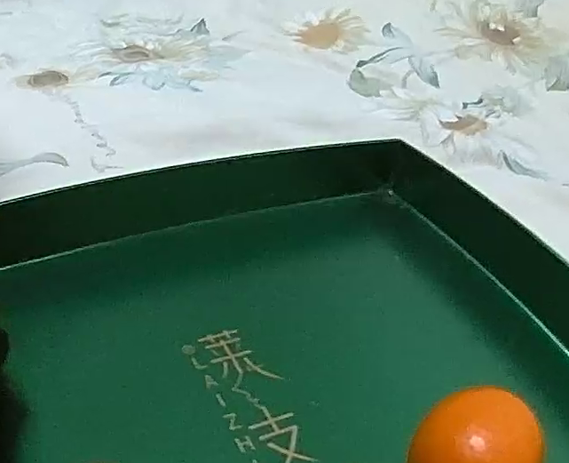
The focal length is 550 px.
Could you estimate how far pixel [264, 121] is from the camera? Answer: 35.2 cm
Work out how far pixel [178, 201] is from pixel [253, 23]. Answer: 39.1 cm
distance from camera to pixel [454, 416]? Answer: 13.4 cm
